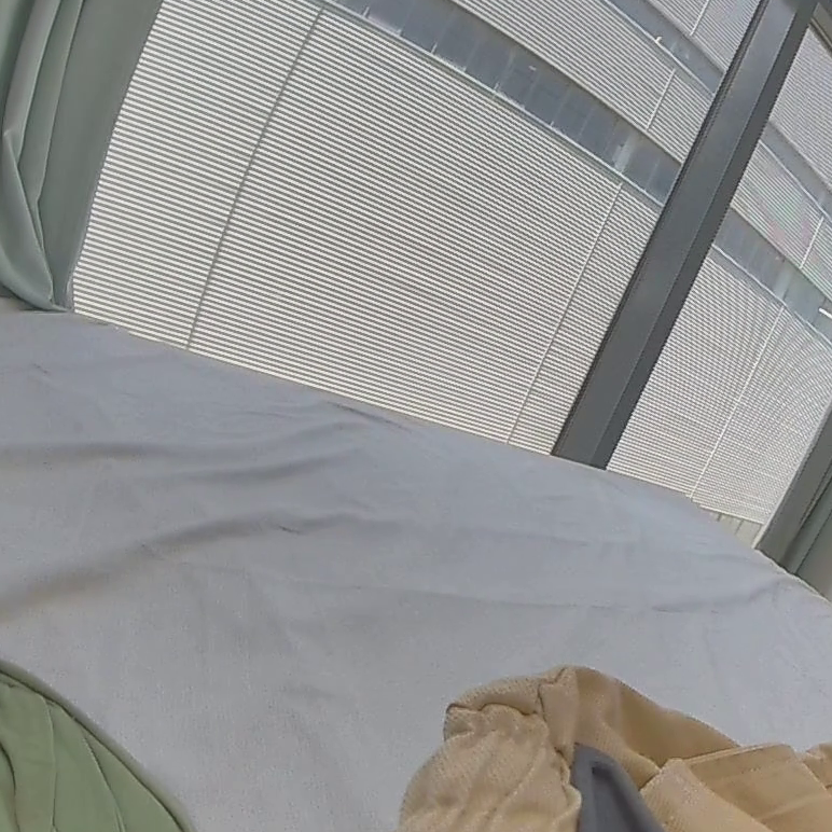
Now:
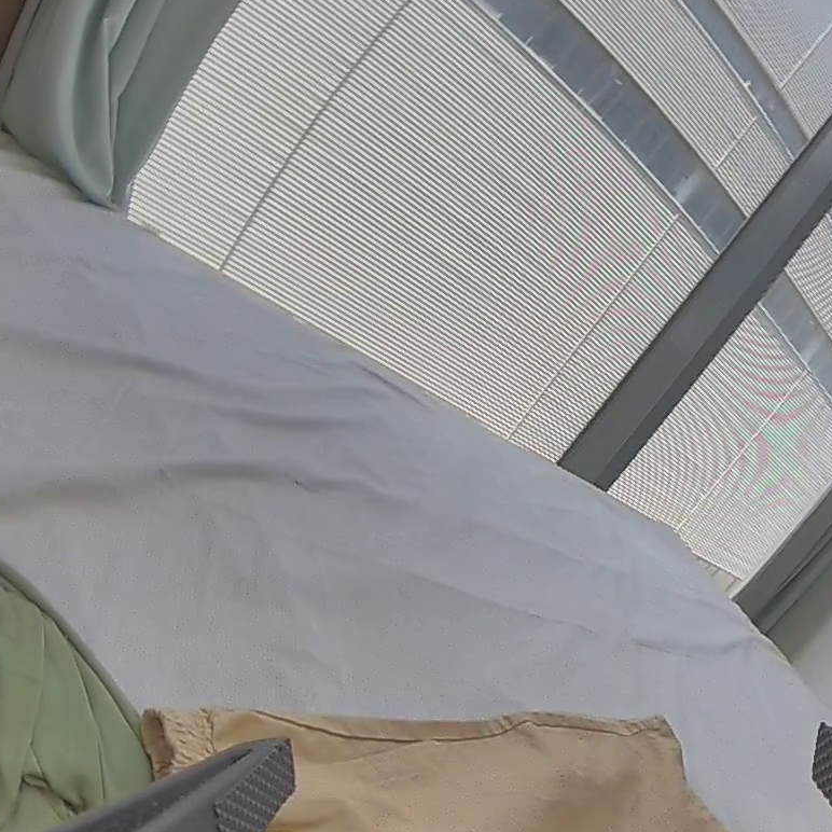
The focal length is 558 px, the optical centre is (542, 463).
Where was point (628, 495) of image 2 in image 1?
[629, 466]
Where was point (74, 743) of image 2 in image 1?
[93, 814]
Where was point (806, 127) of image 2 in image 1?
[722, 66]
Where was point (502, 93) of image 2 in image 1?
[408, 105]
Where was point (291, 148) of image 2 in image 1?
[216, 209]
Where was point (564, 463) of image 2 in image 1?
[556, 451]
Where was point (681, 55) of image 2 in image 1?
[575, 26]
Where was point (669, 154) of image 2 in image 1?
[599, 126]
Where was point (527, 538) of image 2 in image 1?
[528, 531]
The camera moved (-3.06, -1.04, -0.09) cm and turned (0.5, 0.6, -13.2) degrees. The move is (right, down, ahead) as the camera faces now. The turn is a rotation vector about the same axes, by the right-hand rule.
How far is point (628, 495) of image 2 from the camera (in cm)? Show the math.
Match in image 1: (629, 466)
Lens distortion: small
Corrected for the turn = (629, 466) rotated by (-0.5, -0.6, 13.2) degrees = (620, 490)
Disparity in x = 620 − 628 = -8 px, too small to triangulate
Estimated depth ≈ 163.9 cm
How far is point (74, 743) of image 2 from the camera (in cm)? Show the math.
Match in image 1: (93, 814)
Lens distortion: too large to triangulate
Estimated depth ≈ 16.7 cm
